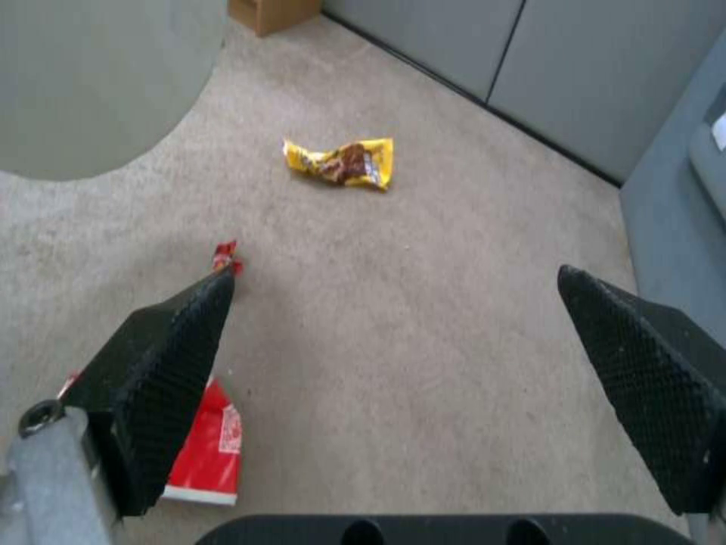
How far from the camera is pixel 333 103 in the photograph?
843 millimetres

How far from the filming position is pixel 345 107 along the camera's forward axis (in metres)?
0.849

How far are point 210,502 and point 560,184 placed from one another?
901mm

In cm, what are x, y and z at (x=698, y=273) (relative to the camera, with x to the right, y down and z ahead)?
(48.8, -0.1, 53.1)

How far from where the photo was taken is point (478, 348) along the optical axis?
1.708ft

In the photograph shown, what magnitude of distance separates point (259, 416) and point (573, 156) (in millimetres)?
997

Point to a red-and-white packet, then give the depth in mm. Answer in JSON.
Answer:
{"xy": [208, 447], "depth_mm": 328}

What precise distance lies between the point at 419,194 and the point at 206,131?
396 mm

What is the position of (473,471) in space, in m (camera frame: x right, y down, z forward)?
(0.125, 0.168, 0.417)

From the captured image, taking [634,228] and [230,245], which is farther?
[634,228]

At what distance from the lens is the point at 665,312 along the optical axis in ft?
0.296

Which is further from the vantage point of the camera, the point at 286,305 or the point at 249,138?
the point at 249,138

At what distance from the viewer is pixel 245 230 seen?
533mm

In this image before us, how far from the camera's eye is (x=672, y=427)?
78 millimetres

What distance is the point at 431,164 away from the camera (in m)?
0.797

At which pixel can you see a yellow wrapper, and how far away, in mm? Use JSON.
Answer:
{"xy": [339, 162], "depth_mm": 645}

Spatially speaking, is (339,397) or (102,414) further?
(339,397)

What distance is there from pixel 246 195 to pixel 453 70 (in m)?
0.750

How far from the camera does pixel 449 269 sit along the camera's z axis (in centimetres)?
61.1
